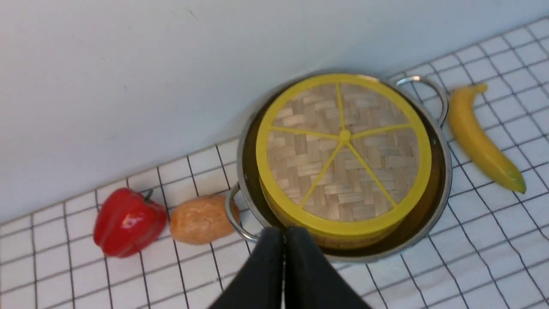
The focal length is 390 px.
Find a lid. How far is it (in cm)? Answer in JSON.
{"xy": [344, 147], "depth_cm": 46.6}
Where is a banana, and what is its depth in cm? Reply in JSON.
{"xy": [496, 165], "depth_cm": 54.6}
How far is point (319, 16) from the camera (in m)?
0.444
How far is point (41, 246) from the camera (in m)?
0.556
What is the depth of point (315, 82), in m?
0.516
